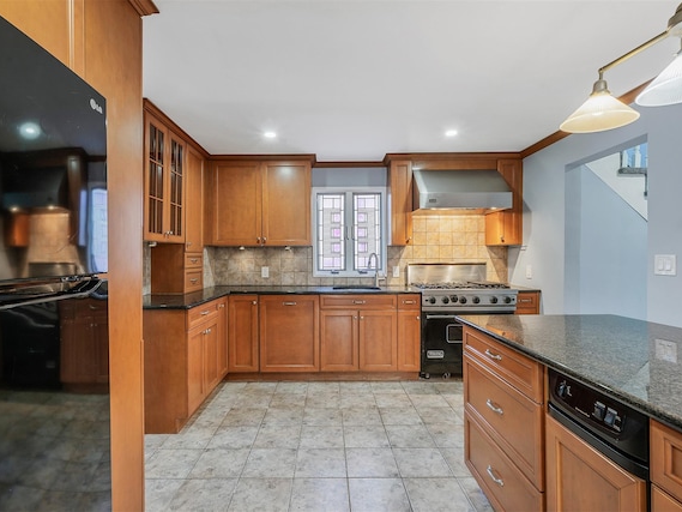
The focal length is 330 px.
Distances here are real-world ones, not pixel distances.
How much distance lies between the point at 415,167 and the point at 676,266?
90.8 inches

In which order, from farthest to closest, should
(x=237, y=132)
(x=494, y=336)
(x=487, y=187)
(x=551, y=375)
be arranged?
1. (x=487, y=187)
2. (x=237, y=132)
3. (x=494, y=336)
4. (x=551, y=375)

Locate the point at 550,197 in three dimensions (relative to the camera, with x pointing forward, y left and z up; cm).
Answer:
(322, -202, 57)

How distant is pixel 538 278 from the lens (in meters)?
3.39

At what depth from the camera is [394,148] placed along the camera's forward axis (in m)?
3.44

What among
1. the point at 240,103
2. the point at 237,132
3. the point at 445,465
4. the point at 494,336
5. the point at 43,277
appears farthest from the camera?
the point at 237,132

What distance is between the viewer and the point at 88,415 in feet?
3.14

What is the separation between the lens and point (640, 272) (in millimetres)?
3236

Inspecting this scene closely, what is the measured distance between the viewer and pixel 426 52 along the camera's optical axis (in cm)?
182

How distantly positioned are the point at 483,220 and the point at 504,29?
2.58 m

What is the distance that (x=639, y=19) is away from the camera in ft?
5.30

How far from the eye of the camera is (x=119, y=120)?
126cm

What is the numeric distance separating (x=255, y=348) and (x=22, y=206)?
280 cm

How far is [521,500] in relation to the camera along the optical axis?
4.33 ft

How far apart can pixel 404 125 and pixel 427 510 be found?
2.67m

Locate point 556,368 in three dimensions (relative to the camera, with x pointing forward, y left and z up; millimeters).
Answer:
(1097, -709, -371)

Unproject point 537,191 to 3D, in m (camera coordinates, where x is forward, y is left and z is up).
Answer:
(3.42, -2.02, 0.67)

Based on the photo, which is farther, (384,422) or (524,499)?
(384,422)

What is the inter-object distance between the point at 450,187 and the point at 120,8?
2952 millimetres

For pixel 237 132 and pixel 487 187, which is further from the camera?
pixel 487 187

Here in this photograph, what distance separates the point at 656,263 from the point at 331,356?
2608mm

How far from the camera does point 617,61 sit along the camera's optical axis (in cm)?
115

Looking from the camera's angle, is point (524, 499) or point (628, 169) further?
point (628, 169)
